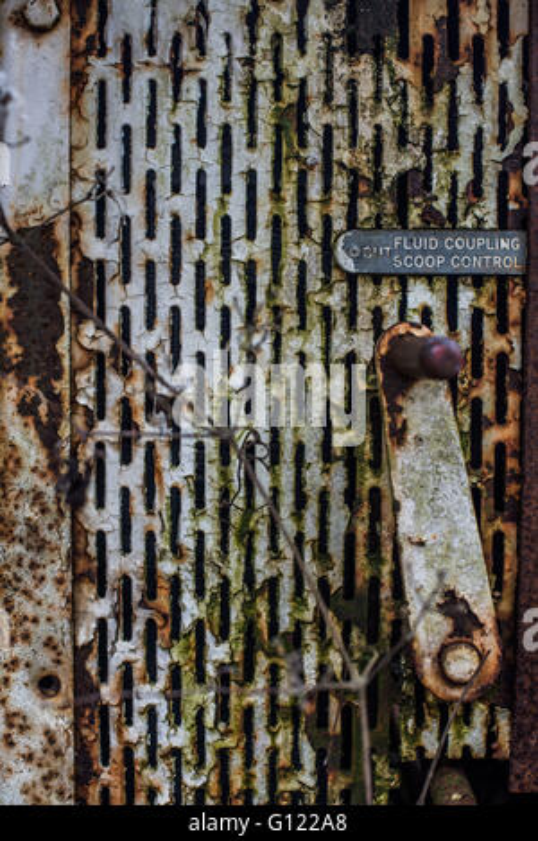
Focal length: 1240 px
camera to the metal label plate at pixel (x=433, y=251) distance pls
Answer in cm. Approx. 66.1 centimeters
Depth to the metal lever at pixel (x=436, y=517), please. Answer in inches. Approx. 24.1 inches
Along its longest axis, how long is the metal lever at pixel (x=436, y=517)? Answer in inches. Approx. 7.4 inches
